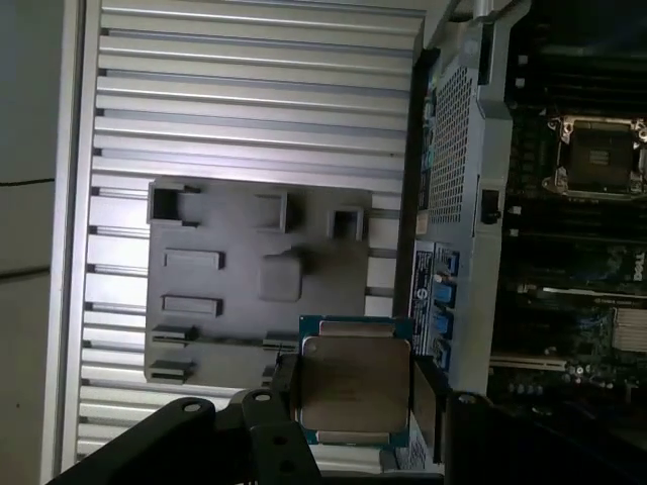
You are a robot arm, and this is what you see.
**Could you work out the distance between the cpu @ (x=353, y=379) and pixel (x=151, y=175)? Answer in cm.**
33.3 centimeters.

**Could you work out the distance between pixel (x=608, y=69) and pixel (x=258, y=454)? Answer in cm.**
45.0 centimeters.

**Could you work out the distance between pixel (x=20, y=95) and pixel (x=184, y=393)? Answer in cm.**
130.7 centimeters.

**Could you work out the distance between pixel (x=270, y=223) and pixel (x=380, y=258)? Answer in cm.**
11.5 centimeters.

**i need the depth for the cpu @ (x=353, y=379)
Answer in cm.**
15.7 centimeters.

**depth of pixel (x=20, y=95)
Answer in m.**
1.235 meters.

